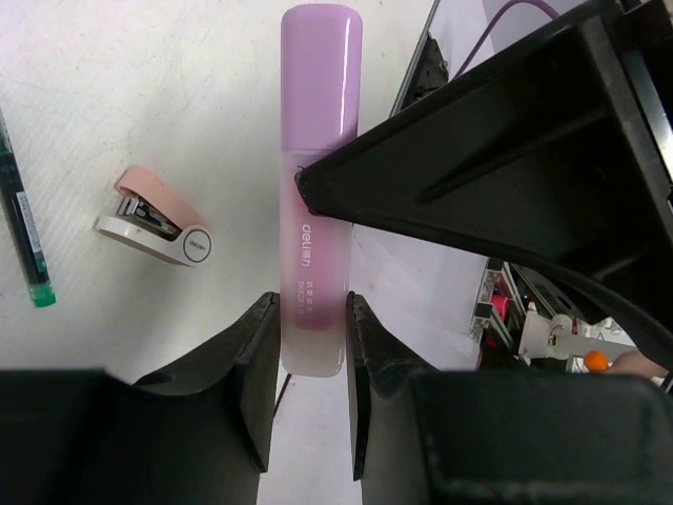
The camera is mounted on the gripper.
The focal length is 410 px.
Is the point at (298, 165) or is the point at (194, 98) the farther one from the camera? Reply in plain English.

I think the point at (194, 98).

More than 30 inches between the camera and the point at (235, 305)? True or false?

False

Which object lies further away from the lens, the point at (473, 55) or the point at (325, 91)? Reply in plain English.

The point at (473, 55), by depth.

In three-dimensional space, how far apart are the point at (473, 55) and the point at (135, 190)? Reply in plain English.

Around 24.4 inches, point to point.

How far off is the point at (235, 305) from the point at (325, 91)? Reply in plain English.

Best guess: 9.3 inches.

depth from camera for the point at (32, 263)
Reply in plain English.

It's about 8.0 inches away.

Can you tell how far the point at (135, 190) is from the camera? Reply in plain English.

The point at (135, 190) sits about 9.0 inches away.

